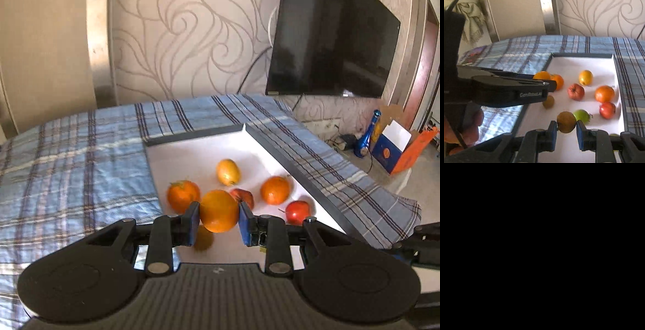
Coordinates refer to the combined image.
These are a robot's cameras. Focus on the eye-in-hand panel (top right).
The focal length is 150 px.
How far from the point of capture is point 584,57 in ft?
1.236

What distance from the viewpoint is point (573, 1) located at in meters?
0.574

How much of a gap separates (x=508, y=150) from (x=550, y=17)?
0.614 metres

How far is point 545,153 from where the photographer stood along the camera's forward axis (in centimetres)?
21.3

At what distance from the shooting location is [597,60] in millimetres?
364

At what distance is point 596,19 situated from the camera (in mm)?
591

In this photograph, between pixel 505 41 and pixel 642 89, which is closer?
pixel 642 89

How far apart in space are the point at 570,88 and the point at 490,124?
182 millimetres

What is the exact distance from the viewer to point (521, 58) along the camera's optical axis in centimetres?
49.8

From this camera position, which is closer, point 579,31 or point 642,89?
point 642,89

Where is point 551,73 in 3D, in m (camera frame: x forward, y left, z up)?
(0.379, -0.017, 0.020)

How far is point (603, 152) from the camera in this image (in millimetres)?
63

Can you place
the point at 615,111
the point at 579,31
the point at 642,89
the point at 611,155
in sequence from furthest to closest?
the point at 579,31 > the point at 642,89 > the point at 615,111 > the point at 611,155

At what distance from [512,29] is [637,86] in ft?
2.044

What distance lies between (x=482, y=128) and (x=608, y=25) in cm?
63.0

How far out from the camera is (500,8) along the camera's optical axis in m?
0.646

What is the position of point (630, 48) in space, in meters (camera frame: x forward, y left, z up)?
(0.424, -0.286, 0.118)
